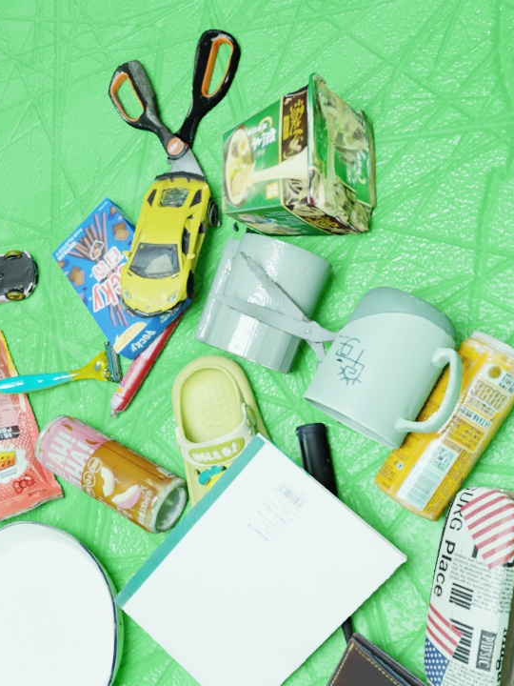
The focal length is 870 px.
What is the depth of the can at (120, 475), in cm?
81.9
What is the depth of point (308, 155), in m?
0.716
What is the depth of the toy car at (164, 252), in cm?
81.0
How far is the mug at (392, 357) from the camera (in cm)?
67.1
